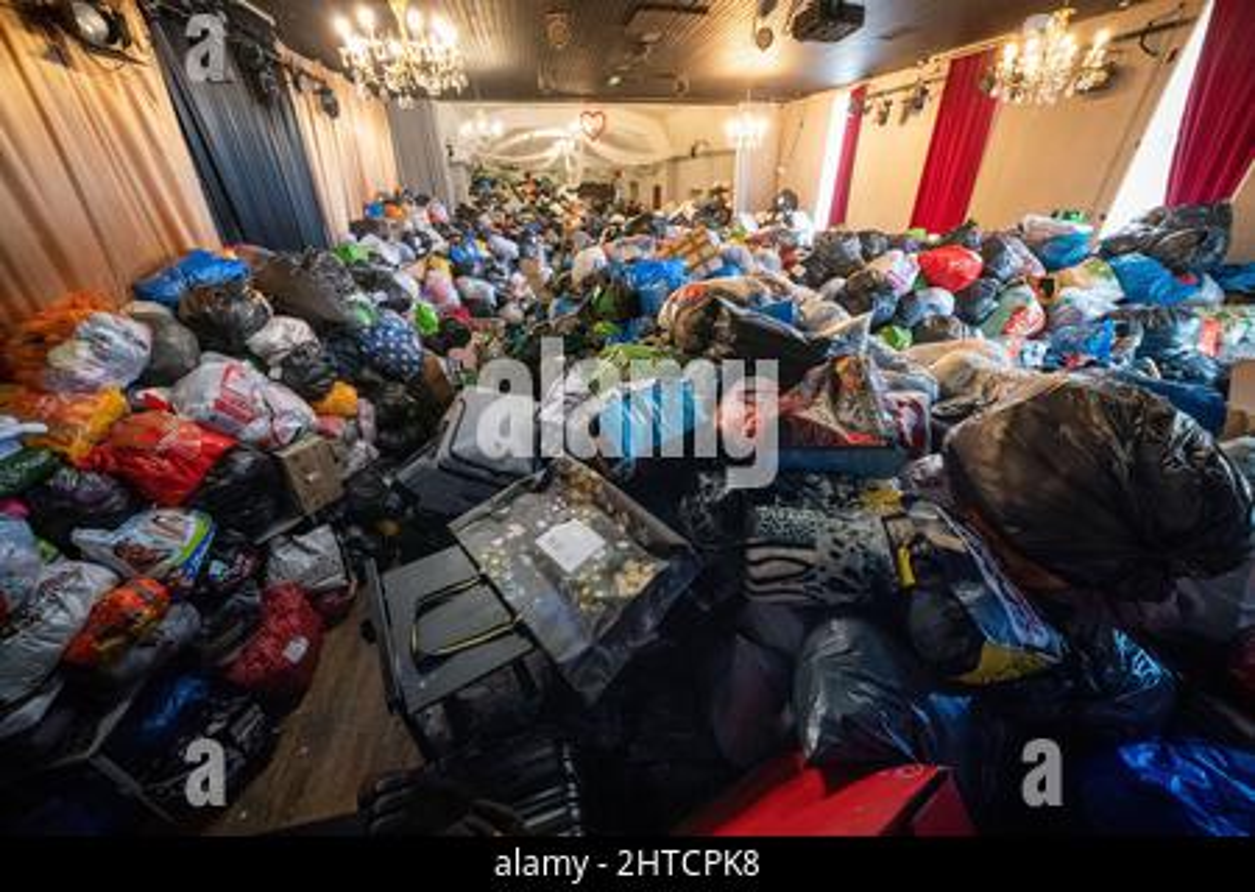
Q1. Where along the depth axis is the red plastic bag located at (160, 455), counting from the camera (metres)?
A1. It's roughly 1.698 m from the lens.

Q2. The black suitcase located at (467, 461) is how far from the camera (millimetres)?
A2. Somewhere near 1841 mm.

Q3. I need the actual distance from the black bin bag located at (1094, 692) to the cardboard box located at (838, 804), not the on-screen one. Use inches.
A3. 23.2 in or so.

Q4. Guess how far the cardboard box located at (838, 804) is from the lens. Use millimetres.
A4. Its depth is about 940 mm.

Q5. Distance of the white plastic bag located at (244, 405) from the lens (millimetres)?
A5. 1945 mm or so.

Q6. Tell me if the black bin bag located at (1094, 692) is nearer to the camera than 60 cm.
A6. No

